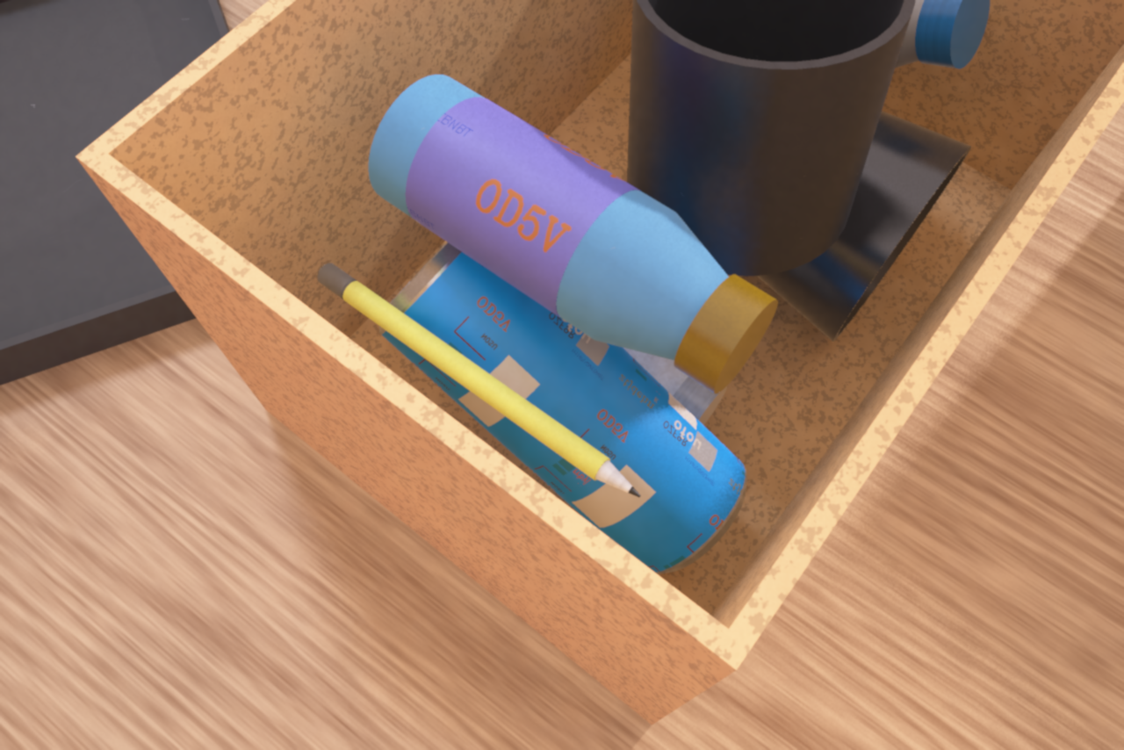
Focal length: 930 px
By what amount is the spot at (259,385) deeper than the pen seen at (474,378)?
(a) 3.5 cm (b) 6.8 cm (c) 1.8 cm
b
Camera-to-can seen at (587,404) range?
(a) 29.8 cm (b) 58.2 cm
a
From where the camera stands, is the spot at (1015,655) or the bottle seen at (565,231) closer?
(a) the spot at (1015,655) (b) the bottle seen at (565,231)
b
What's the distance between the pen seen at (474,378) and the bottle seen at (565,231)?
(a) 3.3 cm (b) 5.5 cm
b
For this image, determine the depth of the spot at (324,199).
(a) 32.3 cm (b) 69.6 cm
a
